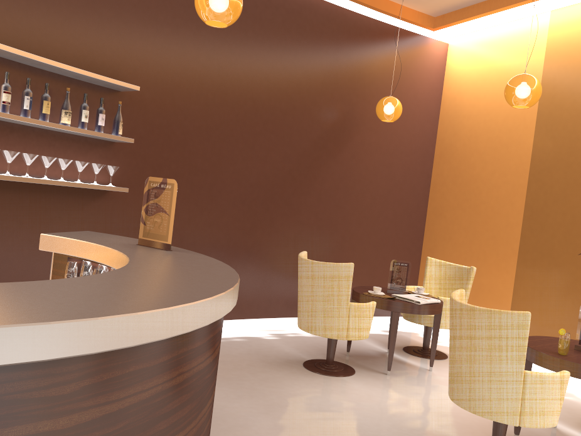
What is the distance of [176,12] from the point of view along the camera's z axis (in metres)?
5.20

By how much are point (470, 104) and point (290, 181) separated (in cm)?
256

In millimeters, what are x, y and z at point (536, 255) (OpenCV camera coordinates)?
(2642, 405, 6032)

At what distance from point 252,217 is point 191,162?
38.7 inches

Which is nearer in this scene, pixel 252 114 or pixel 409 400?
pixel 409 400

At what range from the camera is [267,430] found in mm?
3544

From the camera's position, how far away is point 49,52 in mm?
4259

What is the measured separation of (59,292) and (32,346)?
0.40 meters

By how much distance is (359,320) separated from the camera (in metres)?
4.75

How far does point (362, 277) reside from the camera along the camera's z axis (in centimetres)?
710

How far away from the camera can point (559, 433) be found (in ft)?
13.6

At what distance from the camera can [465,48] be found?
23.6 ft

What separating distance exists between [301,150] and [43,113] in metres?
3.03

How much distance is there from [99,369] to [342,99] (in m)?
5.55

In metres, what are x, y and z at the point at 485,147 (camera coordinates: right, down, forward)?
(2.36, -0.86, 6.77)

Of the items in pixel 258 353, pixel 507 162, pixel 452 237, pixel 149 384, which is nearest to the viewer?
pixel 149 384

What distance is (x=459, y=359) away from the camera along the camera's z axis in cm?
340

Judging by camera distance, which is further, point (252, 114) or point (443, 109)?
point (443, 109)

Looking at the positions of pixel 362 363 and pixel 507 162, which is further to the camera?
pixel 507 162

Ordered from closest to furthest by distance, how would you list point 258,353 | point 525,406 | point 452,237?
1. point 525,406
2. point 258,353
3. point 452,237

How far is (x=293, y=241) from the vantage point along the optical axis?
6.47 metres

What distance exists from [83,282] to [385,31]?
5.92m

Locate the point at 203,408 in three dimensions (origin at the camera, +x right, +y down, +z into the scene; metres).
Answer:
(-0.34, 0.75, 2.20)
